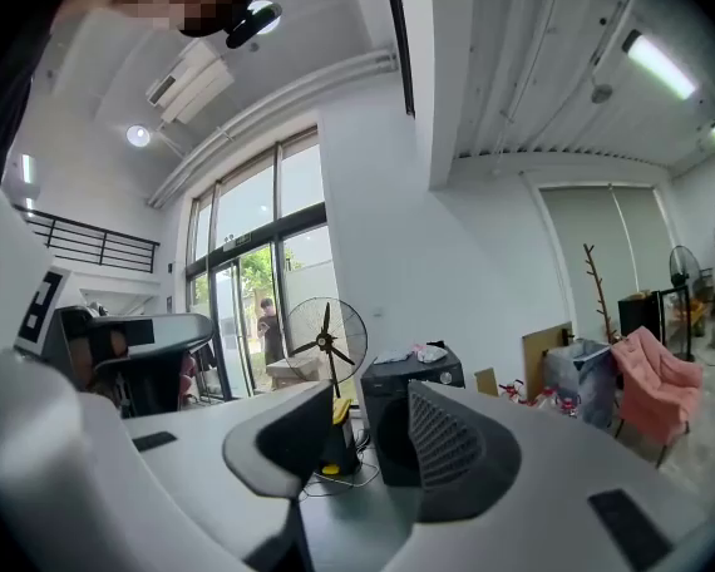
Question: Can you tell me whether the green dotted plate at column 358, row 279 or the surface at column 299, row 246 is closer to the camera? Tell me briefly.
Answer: I'd need a view that shows the green dotted plate, and this one doesn't.

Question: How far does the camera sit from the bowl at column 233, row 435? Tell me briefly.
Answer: The camera can't see the bowl from here.

